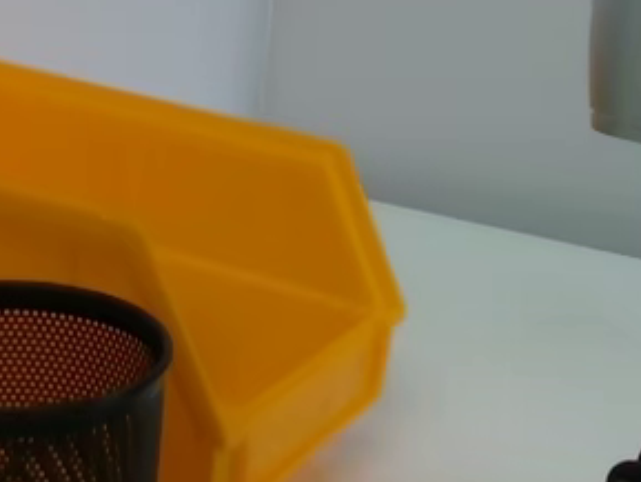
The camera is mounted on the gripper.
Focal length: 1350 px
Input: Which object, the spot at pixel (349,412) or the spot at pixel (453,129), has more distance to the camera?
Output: The spot at pixel (453,129)
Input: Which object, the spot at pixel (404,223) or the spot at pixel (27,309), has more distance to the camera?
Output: The spot at pixel (404,223)
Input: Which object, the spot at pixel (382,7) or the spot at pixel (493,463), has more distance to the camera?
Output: The spot at pixel (382,7)
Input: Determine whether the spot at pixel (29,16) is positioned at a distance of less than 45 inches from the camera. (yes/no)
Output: Yes
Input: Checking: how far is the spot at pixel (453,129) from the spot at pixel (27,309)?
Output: 20.7 inches
